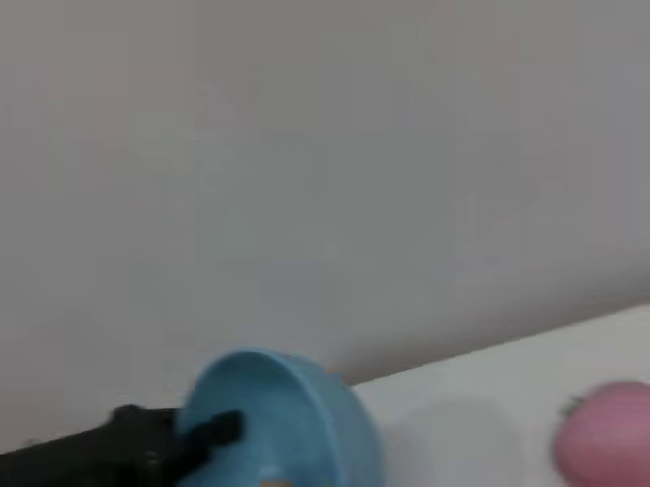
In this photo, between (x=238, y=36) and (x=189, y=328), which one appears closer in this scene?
(x=238, y=36)

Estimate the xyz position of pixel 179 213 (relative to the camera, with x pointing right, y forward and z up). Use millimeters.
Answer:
(-124, 502, 26)

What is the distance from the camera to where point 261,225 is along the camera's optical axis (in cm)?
48.4

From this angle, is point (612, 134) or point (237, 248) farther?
point (237, 248)

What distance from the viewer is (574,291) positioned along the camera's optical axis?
447 millimetres

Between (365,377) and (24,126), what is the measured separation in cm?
36.5

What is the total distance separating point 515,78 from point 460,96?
3.2cm

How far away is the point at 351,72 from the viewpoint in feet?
1.216

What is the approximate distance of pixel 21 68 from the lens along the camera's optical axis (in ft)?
1.437

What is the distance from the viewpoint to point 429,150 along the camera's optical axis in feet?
1.295

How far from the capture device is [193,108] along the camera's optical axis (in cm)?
42.2

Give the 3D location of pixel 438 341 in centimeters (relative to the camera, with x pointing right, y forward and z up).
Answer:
(9.1, 52.9, -8.3)

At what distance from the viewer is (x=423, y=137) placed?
38.9cm

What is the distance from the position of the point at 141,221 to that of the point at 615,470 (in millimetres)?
392

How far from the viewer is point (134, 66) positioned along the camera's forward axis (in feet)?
1.348

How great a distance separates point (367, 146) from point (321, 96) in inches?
1.75
